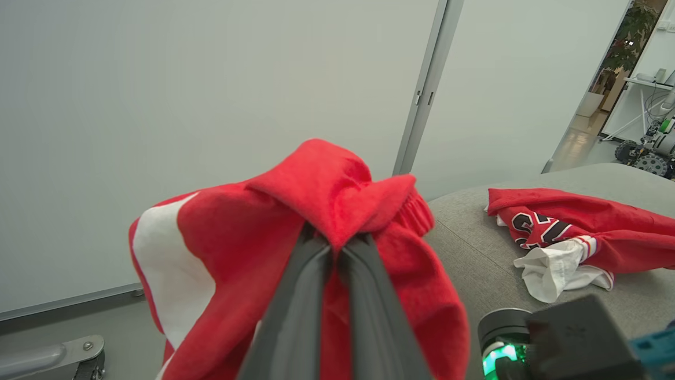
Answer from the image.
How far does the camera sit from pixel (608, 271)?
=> It's about 36.6 cm away.
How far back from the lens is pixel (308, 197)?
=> I'd estimate 8.7 cm.
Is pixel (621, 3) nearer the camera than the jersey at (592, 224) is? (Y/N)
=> N
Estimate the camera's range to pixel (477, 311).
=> I'd say 42.7 cm.
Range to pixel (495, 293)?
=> 41.6 cm, roughly.
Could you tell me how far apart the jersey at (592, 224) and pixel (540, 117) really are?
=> They're about 92.3 cm apart.
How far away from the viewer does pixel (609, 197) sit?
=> Depth: 62.9 cm.
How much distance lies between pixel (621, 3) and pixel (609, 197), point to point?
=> ~97.8 cm
